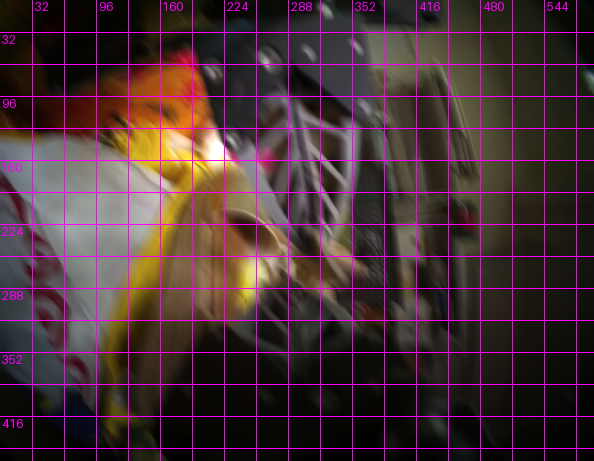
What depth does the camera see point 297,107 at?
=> 8.0 cm
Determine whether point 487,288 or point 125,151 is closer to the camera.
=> point 125,151
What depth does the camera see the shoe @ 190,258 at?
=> 17.7 cm
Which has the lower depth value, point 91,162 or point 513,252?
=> point 91,162
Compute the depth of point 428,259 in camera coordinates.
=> 203.3 cm
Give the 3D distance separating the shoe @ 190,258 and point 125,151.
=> 12.0 cm
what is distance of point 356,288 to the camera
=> 78.8 cm
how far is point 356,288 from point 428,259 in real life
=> 163.4 cm
